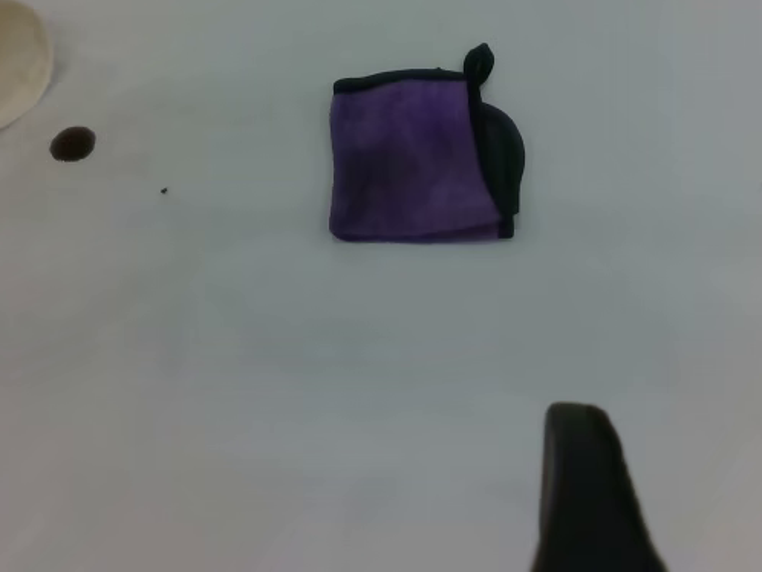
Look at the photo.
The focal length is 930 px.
The purple rag at pixel [426, 158]: how wide, in centimeters? A rough figure will do. -> 12
Depth of the stain at pixel [72, 144] from the viewer, in centimeters? A rough figure will do. -> 61
How far do you reckon the purple rag at pixel [426, 158] is from the stain at pixel [72, 144], in centimeters? A rough figure will do. -> 23
